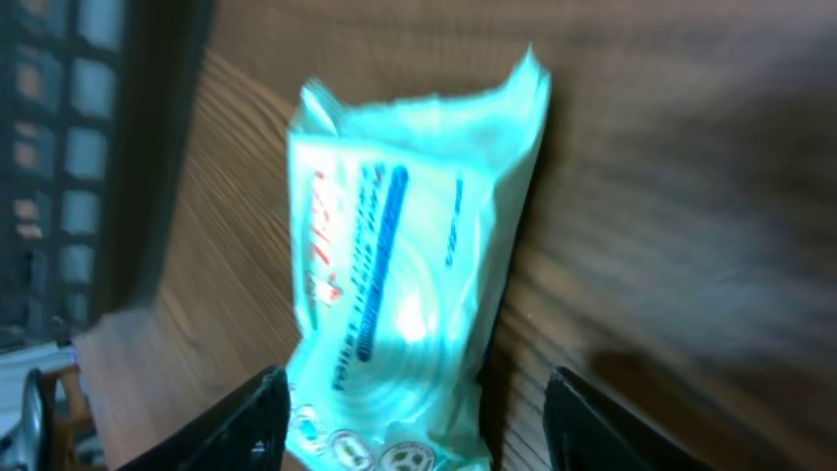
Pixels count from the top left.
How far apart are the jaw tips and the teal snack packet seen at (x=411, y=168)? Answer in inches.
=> about 2.1 in
